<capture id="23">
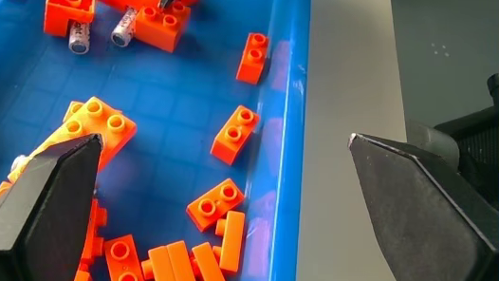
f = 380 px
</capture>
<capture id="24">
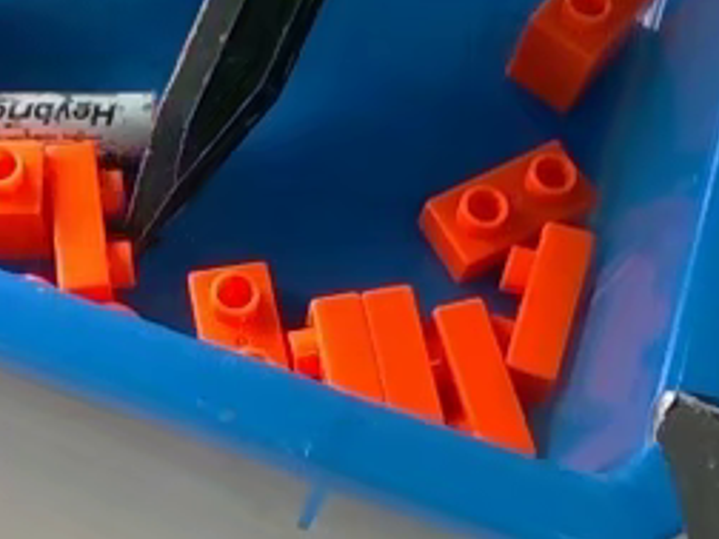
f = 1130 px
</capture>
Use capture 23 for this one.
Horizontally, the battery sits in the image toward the left.
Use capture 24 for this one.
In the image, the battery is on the left.
